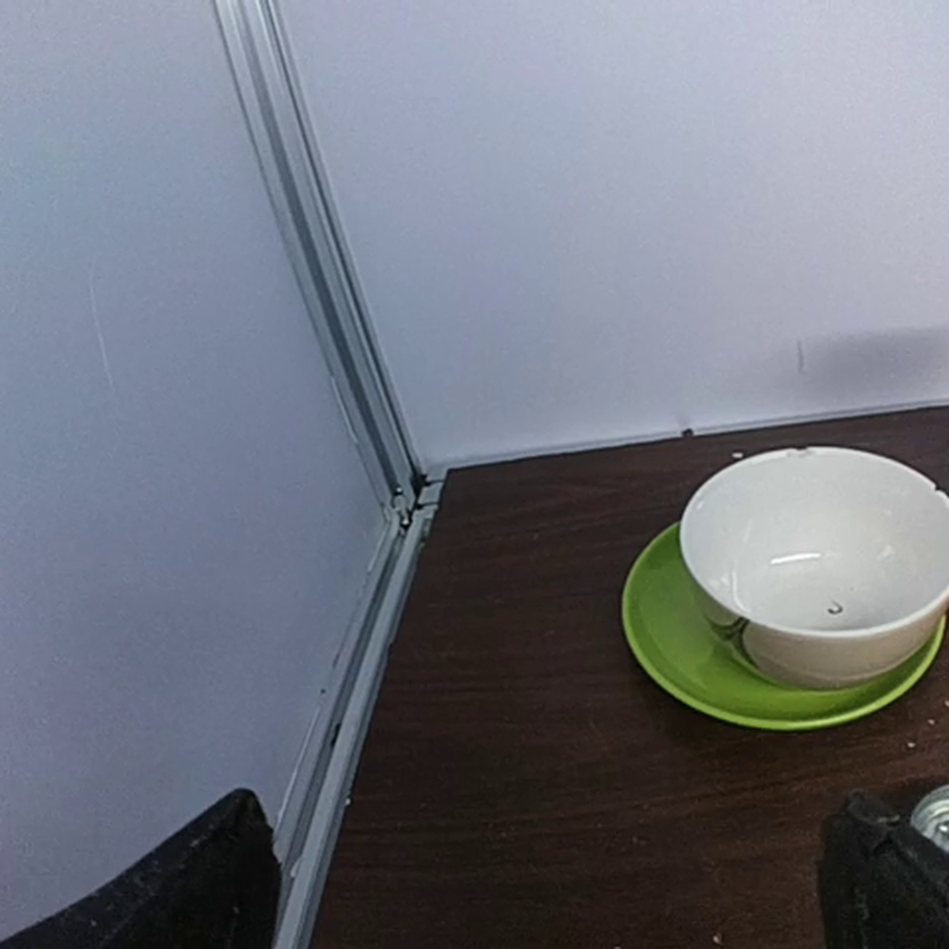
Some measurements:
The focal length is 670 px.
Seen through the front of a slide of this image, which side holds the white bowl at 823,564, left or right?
right
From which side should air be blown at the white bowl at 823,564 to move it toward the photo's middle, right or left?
right
